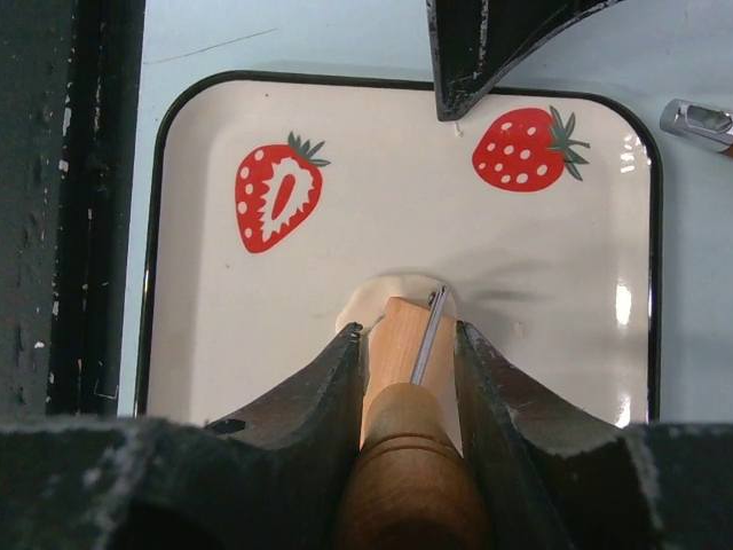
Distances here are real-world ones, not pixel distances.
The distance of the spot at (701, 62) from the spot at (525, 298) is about 17.1 cm.
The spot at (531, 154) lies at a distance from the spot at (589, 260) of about 6.6 cm.
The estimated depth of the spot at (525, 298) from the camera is 25.9 cm.
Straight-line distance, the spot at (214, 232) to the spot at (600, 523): 25.2 cm.
